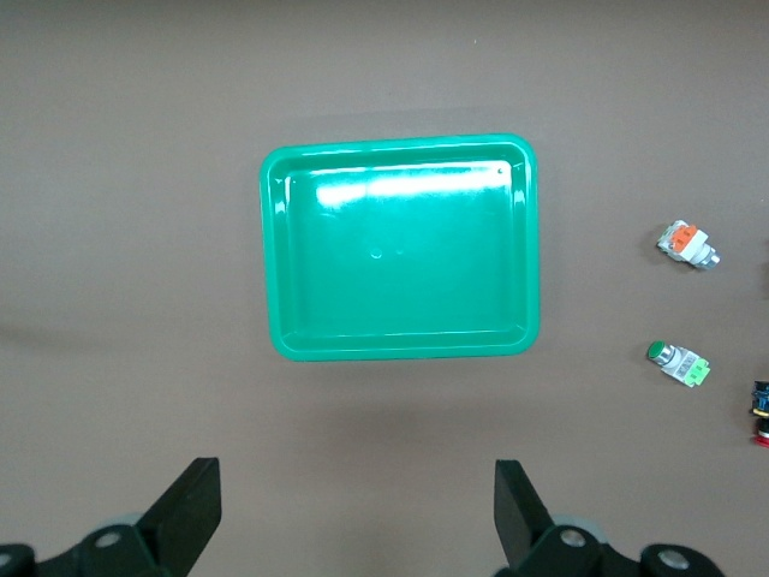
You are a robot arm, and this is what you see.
How much should the claw move across and up or down to aim at the green tray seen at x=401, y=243?
1.1 inches right, then 3.5 inches up
Approach-axis distance from fingertips to the green tray, please.
17.2 inches
